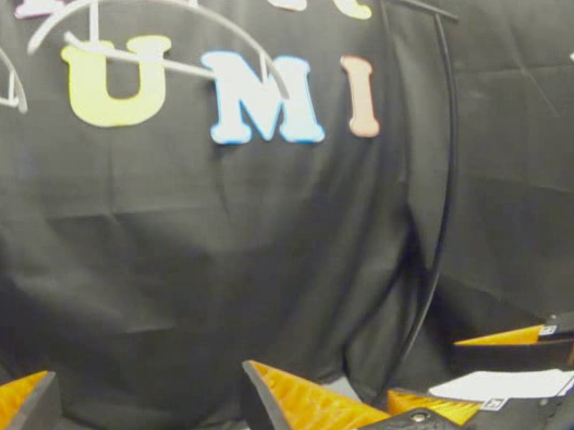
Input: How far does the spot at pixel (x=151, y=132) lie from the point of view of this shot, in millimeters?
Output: 844 millimeters.
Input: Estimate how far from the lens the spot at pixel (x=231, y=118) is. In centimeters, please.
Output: 91.6 centimeters.
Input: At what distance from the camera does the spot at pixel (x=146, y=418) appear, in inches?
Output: 36.8 inches.
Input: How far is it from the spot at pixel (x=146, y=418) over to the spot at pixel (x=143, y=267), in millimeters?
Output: 650 millimeters.
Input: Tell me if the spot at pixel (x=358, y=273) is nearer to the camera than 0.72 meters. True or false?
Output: False.
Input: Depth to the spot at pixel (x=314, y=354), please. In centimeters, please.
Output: 122.4 centimeters.
